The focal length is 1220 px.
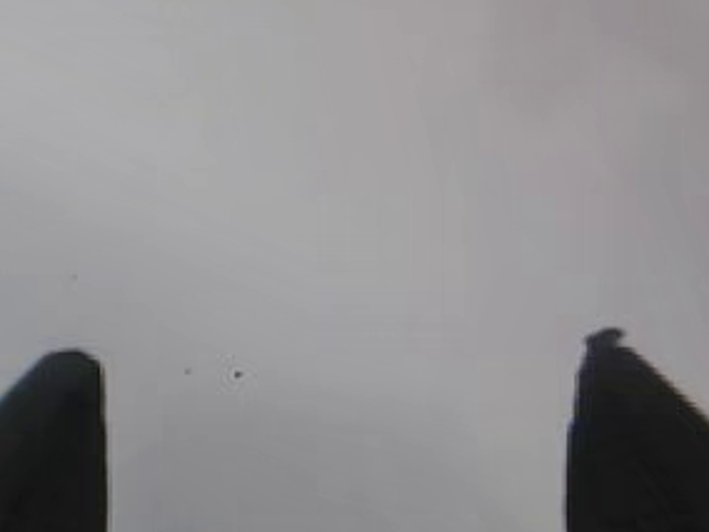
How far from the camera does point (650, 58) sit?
0.338 metres

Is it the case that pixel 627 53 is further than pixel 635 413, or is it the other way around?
pixel 627 53

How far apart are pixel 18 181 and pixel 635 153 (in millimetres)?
165

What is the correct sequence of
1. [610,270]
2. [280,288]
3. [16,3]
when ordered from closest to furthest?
[16,3] → [280,288] → [610,270]

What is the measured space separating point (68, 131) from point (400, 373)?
10.6 centimetres

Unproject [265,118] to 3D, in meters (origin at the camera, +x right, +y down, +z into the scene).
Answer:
(-0.023, -0.038, 0.313)

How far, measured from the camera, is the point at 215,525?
0.317m

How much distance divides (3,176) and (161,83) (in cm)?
4.5

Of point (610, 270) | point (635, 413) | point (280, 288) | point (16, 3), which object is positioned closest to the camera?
point (635, 413)

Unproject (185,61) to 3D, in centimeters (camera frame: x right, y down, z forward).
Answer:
(-4.3, -5.2, 30.7)

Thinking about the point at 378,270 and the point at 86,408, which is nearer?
the point at 86,408

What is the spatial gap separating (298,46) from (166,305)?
74mm

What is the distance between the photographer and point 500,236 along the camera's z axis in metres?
0.331

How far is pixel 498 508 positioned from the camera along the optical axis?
0.335 metres

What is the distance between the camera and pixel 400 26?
32.0 centimetres

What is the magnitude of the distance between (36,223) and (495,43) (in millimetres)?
129

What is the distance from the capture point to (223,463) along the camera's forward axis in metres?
0.316

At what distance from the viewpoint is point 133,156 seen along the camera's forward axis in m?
0.305

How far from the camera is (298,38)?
1.028 ft

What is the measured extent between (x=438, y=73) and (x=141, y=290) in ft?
0.315

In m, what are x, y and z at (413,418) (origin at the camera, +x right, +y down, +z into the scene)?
(0.015, 0.039, 0.328)

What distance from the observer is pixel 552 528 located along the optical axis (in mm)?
339

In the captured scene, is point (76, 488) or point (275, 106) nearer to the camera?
point (76, 488)
